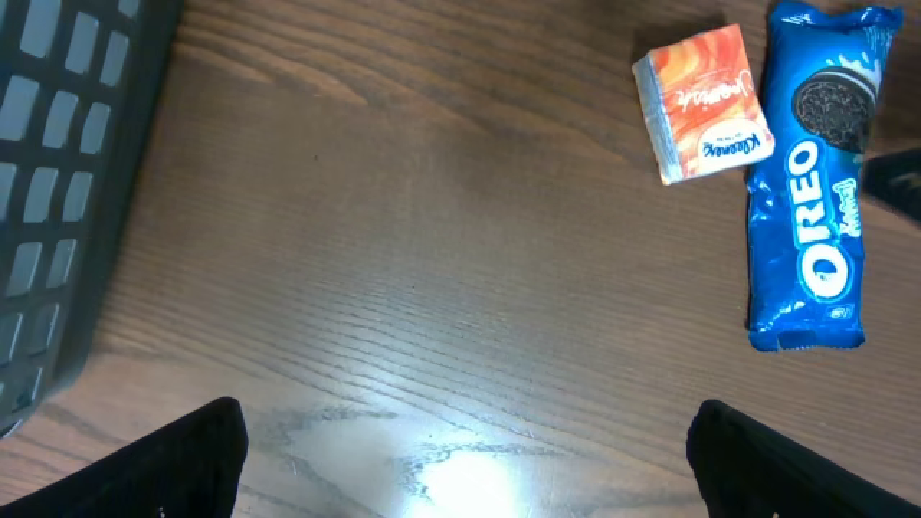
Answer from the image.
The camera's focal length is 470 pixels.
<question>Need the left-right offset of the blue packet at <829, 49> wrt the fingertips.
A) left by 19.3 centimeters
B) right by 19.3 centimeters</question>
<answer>B) right by 19.3 centimeters</answer>
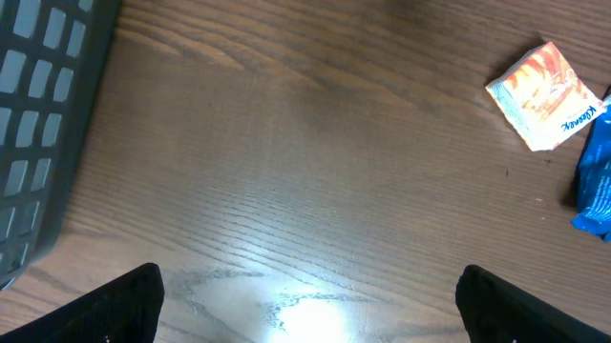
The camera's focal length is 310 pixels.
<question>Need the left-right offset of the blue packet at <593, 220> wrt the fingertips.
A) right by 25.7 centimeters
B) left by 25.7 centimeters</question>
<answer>A) right by 25.7 centimeters</answer>
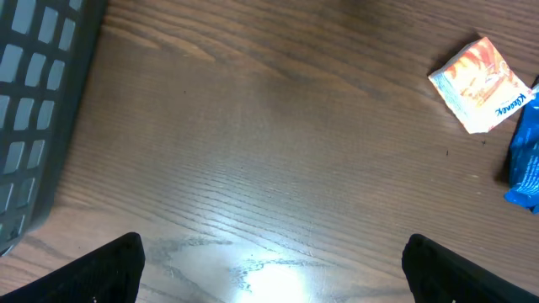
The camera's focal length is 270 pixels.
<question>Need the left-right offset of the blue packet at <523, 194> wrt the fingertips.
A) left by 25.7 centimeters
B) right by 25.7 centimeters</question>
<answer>B) right by 25.7 centimeters</answer>
